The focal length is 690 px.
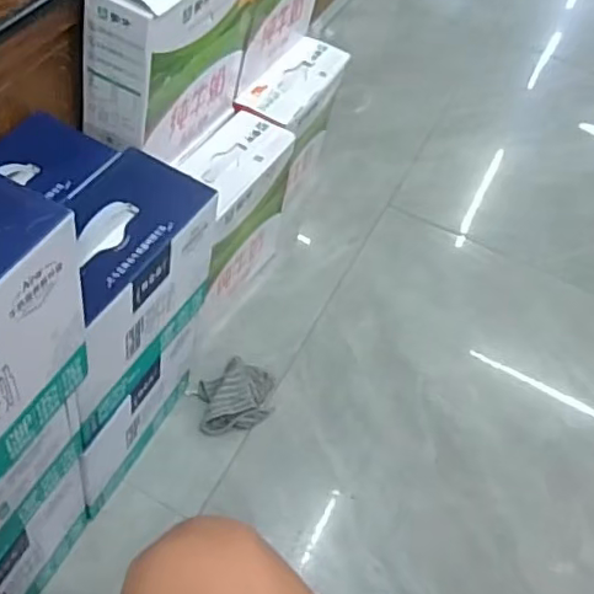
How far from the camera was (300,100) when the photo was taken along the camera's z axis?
1141 mm

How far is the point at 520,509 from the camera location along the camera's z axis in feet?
3.46

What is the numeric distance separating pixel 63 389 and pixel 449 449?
27.01 inches

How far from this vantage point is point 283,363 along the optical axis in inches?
45.17

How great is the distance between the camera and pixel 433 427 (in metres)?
1.12

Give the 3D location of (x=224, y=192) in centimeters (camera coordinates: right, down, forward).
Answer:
(-11.0, -15.2, 99.7)

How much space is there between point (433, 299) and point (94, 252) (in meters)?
0.74

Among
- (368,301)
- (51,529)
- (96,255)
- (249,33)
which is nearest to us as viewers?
(96,255)

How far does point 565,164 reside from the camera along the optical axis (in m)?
1.51

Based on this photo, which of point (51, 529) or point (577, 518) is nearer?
point (51, 529)

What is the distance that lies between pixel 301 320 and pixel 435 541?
1.340 ft

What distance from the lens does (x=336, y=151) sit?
1.56 m

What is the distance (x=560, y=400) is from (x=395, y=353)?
27.3 cm

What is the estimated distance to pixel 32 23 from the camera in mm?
738

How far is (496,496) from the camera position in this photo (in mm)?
1058

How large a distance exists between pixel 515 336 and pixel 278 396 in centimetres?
44.9

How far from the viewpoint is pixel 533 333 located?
128.1 centimetres

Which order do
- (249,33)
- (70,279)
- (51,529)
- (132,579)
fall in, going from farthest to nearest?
(249,33) > (51,529) > (70,279) > (132,579)

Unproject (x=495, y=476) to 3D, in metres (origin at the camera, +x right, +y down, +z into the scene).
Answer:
(0.285, 0.266, 1.079)

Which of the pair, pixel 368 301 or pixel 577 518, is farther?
pixel 368 301

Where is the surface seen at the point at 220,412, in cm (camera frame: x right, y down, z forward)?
(-12.2, 17.7, 105.9)

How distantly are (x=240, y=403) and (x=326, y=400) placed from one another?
144 millimetres

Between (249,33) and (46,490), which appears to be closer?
(46,490)
